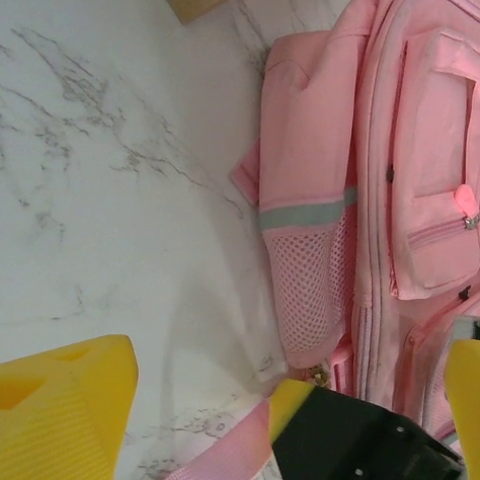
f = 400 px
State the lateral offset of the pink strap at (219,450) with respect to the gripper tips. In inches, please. 1.5 inches to the left.
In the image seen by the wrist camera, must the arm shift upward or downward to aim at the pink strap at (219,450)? Down.
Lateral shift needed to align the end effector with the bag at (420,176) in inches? 3.0 inches to the right.
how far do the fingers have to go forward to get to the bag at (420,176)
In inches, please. 6.2 inches.
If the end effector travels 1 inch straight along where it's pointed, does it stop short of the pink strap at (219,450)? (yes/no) Yes.
